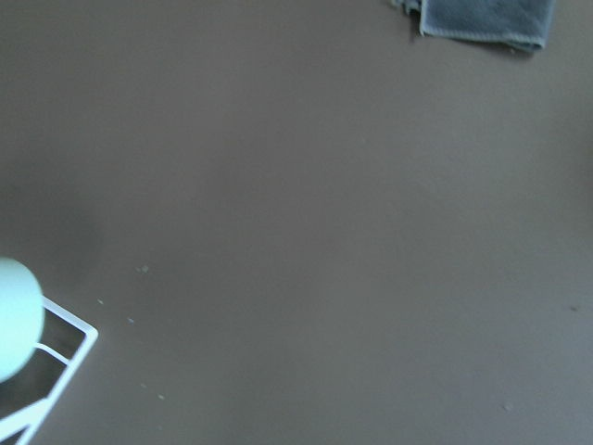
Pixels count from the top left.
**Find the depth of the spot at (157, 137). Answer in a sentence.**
The scene depth at the spot at (157, 137) is 352 millimeters.

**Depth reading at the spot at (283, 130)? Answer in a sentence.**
From the lens, the spot at (283, 130) is about 352 millimeters away.

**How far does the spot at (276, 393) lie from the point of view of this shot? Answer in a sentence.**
Along the camera's viewing axis, the spot at (276, 393) is 330 millimeters out.

